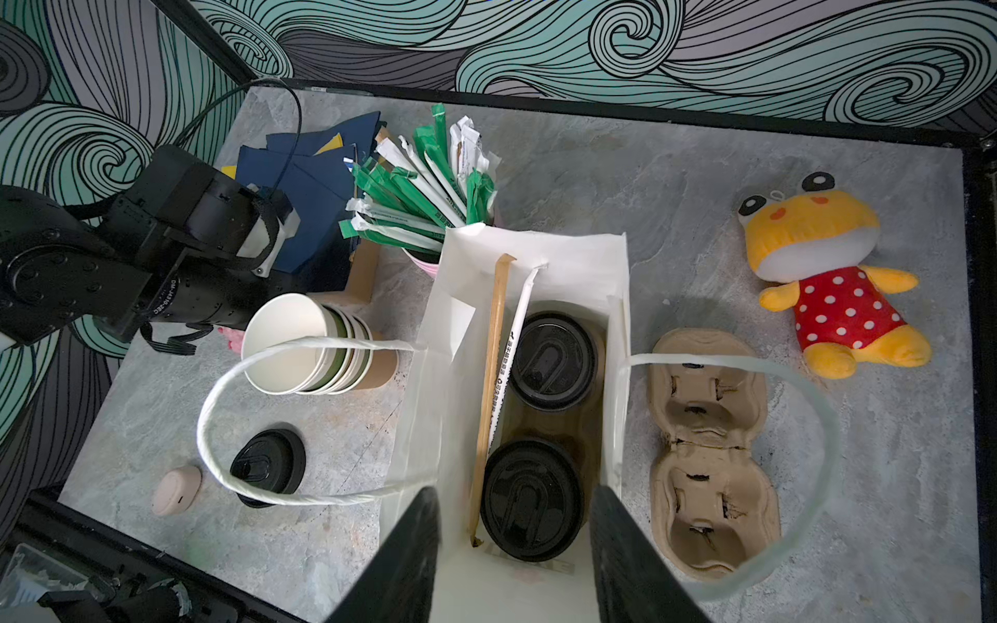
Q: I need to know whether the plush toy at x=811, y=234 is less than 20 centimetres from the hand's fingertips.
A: No
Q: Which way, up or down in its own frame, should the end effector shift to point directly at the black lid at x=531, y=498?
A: Down
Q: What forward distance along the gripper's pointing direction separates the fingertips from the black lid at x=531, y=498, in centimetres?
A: Around 12.2 centimetres
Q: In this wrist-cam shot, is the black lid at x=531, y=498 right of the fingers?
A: Yes
